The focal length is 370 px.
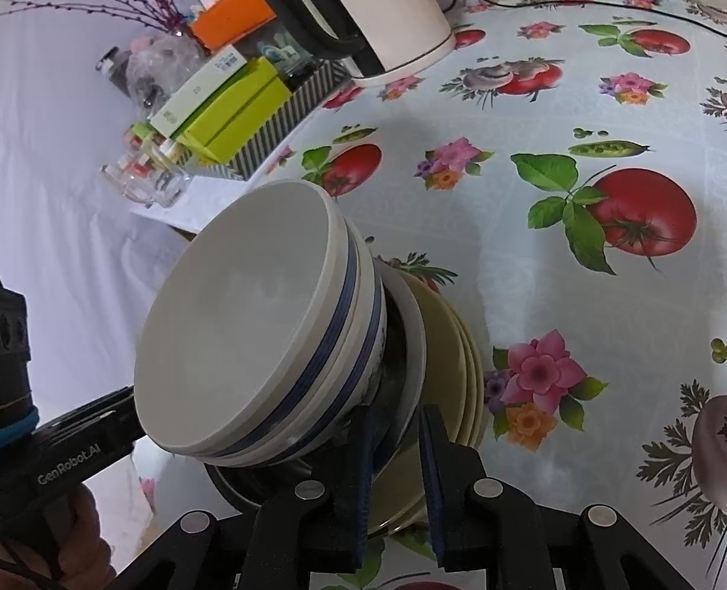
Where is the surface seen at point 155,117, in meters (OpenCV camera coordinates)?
(-0.277, -0.238, 0.399)

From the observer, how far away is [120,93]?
77.7cm

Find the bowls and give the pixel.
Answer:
[252,331]

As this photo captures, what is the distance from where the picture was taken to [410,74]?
37.6cm

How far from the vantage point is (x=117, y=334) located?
0.98 m

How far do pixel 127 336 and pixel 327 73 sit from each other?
0.98 m

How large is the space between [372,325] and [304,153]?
333mm

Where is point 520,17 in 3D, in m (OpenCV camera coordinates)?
(0.189, -0.361, 0.349)

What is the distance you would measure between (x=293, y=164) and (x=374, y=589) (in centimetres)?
39.7

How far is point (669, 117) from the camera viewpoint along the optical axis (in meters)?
0.18

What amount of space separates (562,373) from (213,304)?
0.16 m

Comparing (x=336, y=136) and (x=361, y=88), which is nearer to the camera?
(x=336, y=136)

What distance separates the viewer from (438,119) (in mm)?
301

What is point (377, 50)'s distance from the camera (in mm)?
356

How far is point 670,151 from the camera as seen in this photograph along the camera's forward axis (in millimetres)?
167

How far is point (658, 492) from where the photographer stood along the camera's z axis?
0.10 m

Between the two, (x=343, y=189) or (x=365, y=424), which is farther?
(x=343, y=189)

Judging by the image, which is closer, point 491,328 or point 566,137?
point 491,328
